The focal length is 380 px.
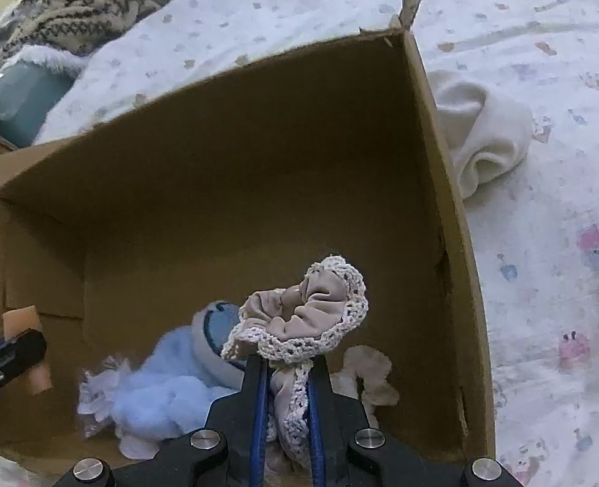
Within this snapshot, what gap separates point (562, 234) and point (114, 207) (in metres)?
0.32

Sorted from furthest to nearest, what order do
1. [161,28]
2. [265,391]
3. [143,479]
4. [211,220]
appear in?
[161,28], [211,220], [265,391], [143,479]

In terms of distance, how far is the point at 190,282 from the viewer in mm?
251

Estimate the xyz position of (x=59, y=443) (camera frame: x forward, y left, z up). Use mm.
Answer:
(198, 169, -138)

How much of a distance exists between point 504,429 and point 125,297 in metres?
0.27

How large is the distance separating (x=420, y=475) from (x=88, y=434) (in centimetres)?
24.2

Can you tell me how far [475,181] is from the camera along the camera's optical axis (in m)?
0.23

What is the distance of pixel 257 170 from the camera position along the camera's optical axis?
24.1cm

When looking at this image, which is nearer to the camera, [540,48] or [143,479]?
[143,479]

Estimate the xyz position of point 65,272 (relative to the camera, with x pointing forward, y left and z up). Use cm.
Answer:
(26.7, 19.2, -2.1)

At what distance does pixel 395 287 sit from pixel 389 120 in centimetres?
9.3

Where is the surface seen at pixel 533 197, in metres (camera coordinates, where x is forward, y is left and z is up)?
(0.227, -0.164, 0.035)

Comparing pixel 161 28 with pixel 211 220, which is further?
pixel 161 28

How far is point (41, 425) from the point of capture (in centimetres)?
20.4

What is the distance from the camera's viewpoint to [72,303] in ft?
0.88

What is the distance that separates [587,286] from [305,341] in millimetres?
192

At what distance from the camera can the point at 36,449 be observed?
0.17m

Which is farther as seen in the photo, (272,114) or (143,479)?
(272,114)

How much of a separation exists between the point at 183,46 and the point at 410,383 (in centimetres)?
64.4

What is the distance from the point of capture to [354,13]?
47.6 cm

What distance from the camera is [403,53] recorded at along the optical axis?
142 millimetres

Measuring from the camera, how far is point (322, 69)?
6.04 inches

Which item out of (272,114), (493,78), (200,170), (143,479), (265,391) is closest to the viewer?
(143,479)
